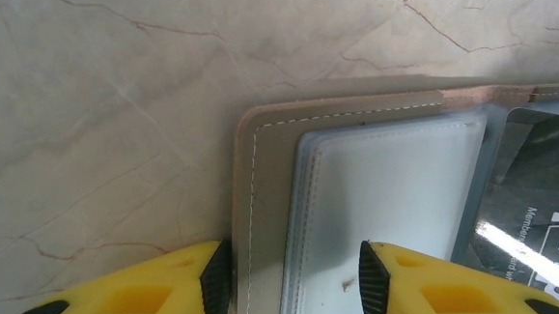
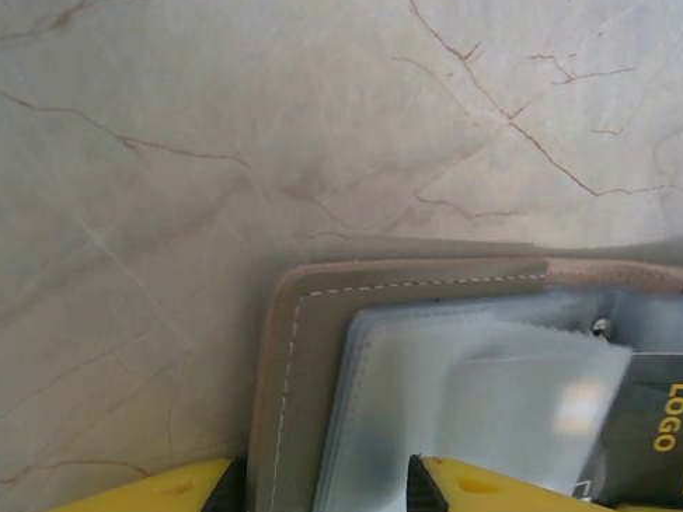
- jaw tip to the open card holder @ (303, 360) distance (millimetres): 23
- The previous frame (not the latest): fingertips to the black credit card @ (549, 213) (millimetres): 78
